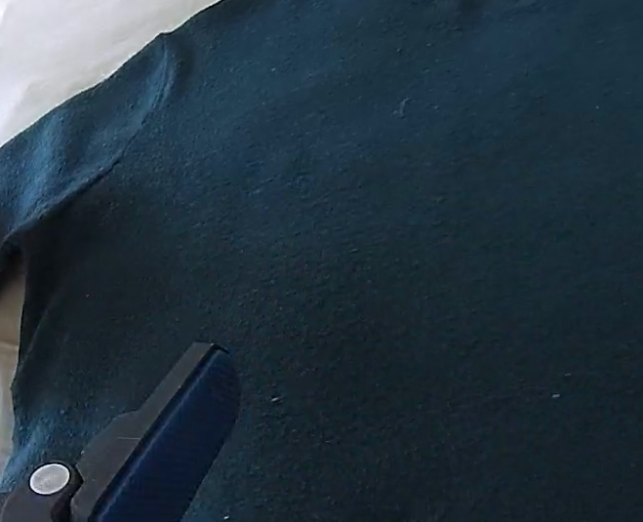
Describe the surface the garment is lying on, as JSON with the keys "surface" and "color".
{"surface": "smooth, pale covering", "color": "off-white"}
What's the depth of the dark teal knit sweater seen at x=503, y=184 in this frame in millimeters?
approximately 210 millimeters
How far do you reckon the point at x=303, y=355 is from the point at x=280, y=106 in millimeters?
approximately 131 millimeters
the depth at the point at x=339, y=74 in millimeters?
approximately 280 millimeters
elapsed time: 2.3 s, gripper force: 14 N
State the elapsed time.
2.3 s
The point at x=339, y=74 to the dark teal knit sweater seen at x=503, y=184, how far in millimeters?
approximately 110 millimeters
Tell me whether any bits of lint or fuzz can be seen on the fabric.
Yes, there are small bits of lint on the fabric.
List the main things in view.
dark teal garment, gripper jaw, pale surface
